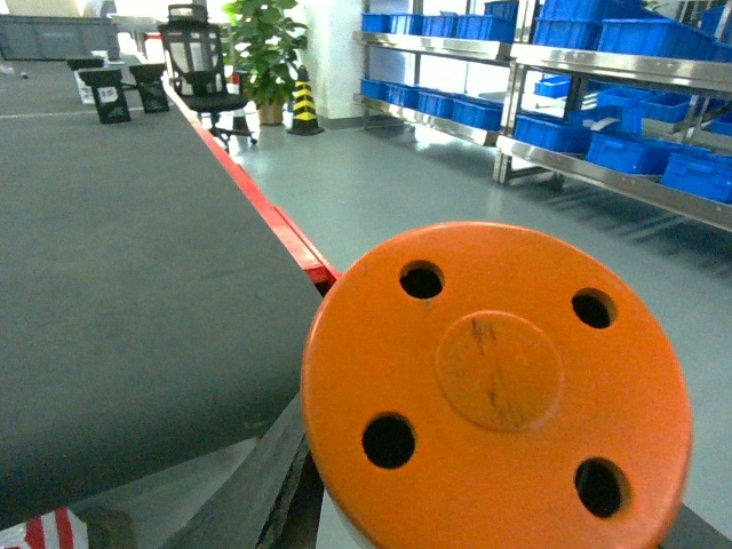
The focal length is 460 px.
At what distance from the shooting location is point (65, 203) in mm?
757

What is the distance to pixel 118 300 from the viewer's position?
511mm

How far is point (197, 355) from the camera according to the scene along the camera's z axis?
43.7cm

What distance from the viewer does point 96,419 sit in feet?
1.233

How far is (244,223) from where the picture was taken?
0.699 m

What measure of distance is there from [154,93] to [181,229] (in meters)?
0.896

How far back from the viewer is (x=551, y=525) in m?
0.064

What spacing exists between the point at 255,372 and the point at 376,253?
38.8 centimetres

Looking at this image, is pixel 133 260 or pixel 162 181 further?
pixel 162 181

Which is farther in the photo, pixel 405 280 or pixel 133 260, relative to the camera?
pixel 133 260

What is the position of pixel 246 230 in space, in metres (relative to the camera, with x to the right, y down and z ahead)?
(-0.188, -0.081, 0.678)

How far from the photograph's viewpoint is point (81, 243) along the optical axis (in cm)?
63.0

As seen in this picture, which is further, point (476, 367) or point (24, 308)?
point (24, 308)

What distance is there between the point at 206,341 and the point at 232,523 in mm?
416

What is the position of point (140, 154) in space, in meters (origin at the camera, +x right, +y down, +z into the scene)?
(-0.510, -0.286, 0.998)

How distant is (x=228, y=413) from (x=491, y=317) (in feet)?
1.273

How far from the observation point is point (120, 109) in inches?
48.75
